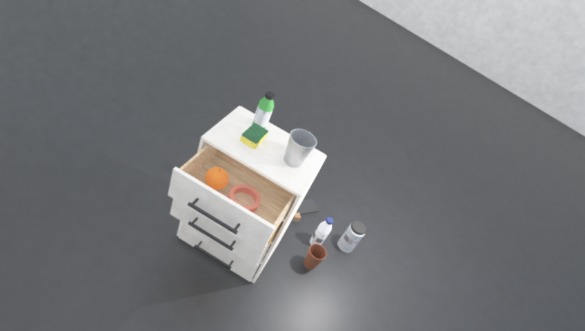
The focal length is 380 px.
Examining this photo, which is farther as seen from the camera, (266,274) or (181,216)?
(266,274)

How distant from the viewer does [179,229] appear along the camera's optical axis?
4.826ft

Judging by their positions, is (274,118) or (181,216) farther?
(274,118)

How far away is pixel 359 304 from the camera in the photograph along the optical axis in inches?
61.45

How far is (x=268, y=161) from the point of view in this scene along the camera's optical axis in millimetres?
1195

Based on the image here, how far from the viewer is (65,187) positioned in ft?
4.851

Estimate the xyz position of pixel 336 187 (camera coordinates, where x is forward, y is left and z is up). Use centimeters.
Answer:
(203.1, -23.2, -11.9)

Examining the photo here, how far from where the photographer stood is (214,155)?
131.0 centimetres

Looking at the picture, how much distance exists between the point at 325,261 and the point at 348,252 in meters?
0.129

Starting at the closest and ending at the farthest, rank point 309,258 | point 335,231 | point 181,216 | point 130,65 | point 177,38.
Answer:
point 181,216 → point 309,258 → point 335,231 → point 130,65 → point 177,38

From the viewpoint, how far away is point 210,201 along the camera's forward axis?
3.502 feet

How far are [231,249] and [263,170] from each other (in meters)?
0.255

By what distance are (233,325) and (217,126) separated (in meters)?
0.686

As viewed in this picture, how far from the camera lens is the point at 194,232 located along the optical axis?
1.424 meters

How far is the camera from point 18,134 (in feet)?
5.190

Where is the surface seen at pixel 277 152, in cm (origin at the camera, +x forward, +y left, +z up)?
(124.4, 4.8, 4.4)

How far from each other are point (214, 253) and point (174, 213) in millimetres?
293

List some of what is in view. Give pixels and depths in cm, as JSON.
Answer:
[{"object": "bottle", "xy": [321, 232], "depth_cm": 162.6}, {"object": "cup", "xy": [317, 253], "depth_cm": 160.8}]
